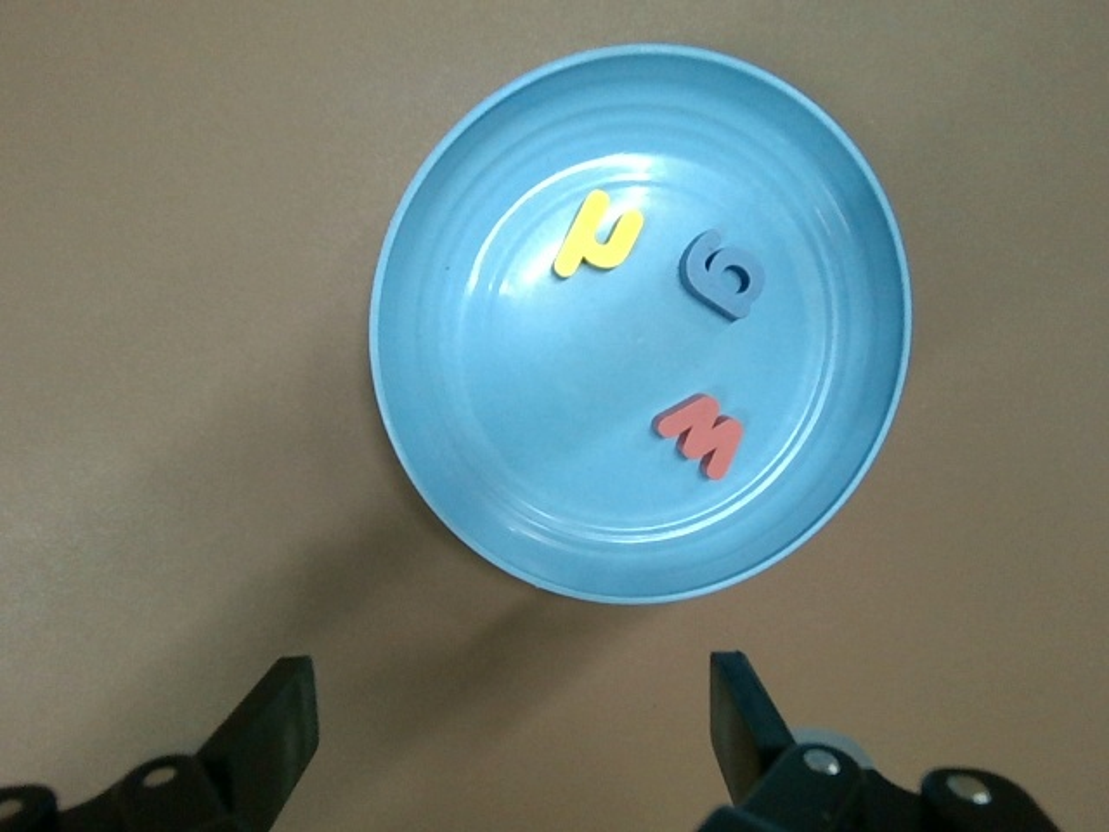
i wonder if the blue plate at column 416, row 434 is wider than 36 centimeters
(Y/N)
N
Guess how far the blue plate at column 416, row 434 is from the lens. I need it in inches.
9.3
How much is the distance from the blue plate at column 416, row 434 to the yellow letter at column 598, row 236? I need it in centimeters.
9.7
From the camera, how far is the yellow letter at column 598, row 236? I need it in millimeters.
246
